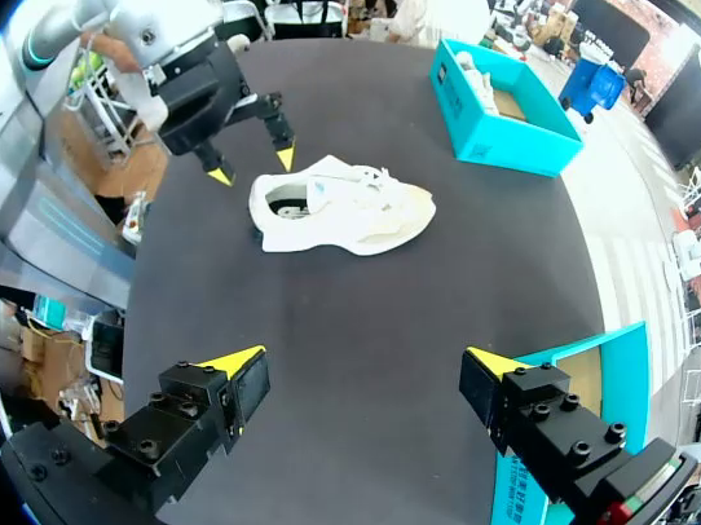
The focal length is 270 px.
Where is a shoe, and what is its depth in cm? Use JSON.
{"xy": [342, 207], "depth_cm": 34.9}
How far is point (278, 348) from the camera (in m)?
0.366
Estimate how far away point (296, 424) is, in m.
0.325
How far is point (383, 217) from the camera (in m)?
0.389
